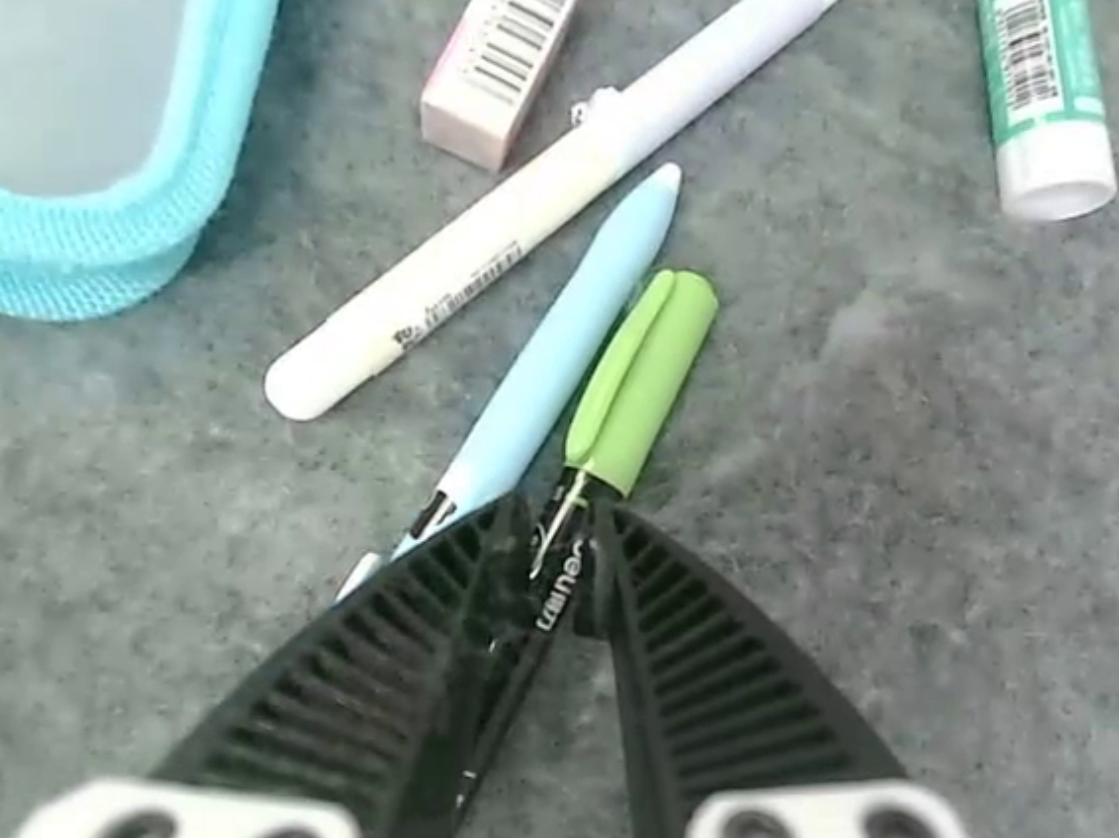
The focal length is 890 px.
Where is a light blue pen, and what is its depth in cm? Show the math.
Position in the image: (554, 356)
Edges: (523, 353), (576, 386)
Apparent size = √((576 − 523)² + (386 − 353)²) = 62 px
Physical size ≈ 1.1 cm
Depth = focal length × physical size ÷ apparent size = 890 × 1.1 ÷ 62 = 15.8 cm
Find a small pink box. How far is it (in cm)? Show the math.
Position in the image: (520, 32)
Edges: (470, 0), (559, 43)
Apparent size = √((559 − 470)² + (43 − 0)²) = 99 px
Physical size ≈ 1.7 cm
Depth = focal length × physical size ÷ apparent size = 890 × 1.7 ÷ 99 = 15.3 cm
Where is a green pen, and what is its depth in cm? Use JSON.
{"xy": [633, 386], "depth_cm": 15.0}
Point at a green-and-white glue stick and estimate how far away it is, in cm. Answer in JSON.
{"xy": [1032, 56], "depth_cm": 17.5}
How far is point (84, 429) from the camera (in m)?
0.142
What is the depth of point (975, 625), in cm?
16.1
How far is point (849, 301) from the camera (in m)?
0.170
